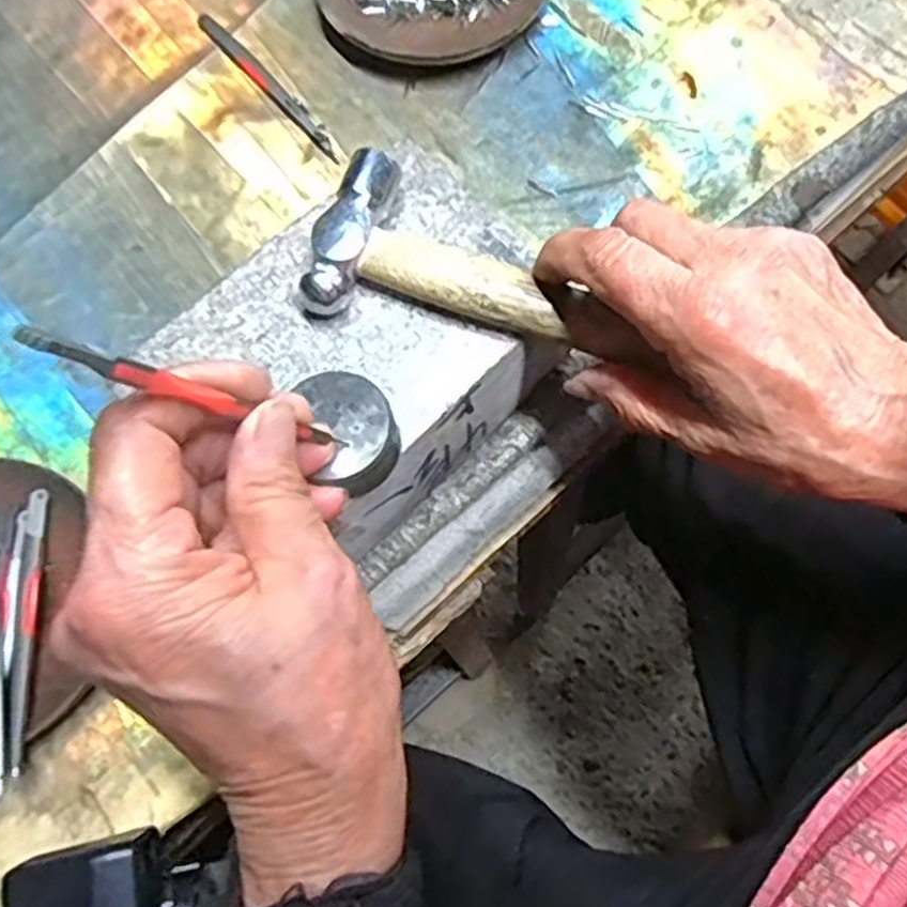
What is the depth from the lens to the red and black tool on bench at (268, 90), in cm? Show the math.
Opposite edges: (199, 15), (338, 156)
Real size parallel to the image plane ~ 9.5 cm
Size in the image = sqrt((338 - 199)**2 + (156 - 15)**2) = 198 px
Focal length ~ 840 px
Distance = focal length * real size / size in the image = 840 * 9.5 / 198 = 40.3 cm
